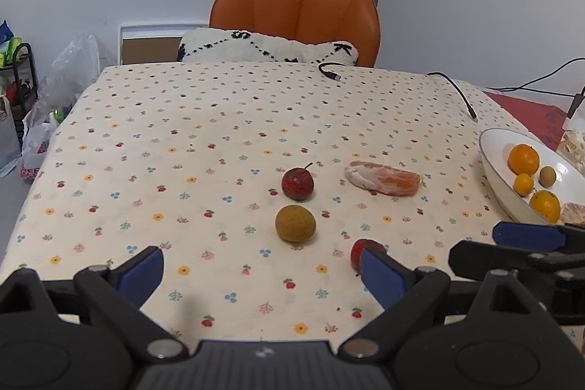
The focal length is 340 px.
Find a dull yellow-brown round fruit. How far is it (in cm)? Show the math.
Location: (295, 224)
Endpoints: (275, 223), (315, 223)
Size in pixels = 315 - 275 = 40 px
Actual size: about 2.7 cm
Distance = focal length * actual size / size in pixels = 340 * 2.7 / 40 = 23.0 cm
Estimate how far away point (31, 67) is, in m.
1.39
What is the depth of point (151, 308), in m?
0.17
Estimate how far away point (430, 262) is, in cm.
22.2
